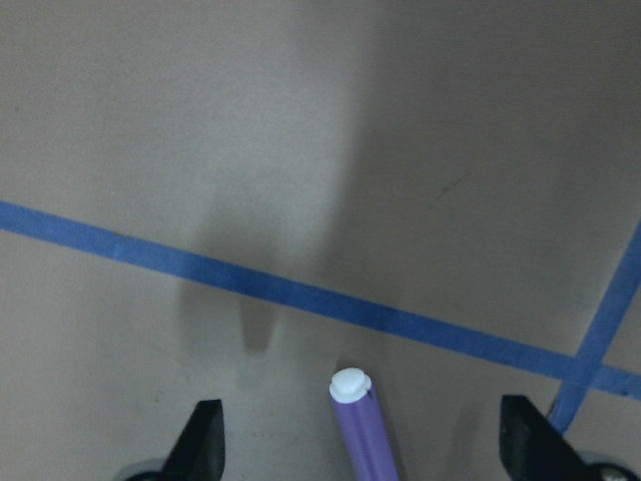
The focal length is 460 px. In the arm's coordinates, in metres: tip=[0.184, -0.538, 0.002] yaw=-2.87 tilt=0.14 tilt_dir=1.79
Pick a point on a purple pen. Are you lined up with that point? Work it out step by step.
Purple pen: at (355, 401)
Where the gripper would land: (358, 405)
Gap right in the picture ≈ -0.002 m
Gap up in the picture ≈ 0.001 m
Picture right, in the arm's axes = (cos(yaw), sin(yaw)) = (cos(-2.87), sin(-2.87)) = (-0.963, -0.268)
Picture up, in the arm's axes = (-sin(yaw), cos(yaw)) = (0.268, -0.963)
Move = gap right · picture right + gap up · picture up = -0.002 · (-0.963, -0.268) + 0.001 · (0.268, -0.963) = (0.002, 0.000) m
Goal = tip + move = (0.184, -0.538) + (0.002, 0.000) = (0.186, -0.538) m
Distance to move = √(0.002² + 0.000²) = 0.002 m
Lined up (within 0.02 m)? 0.002 < 0.02, so yes
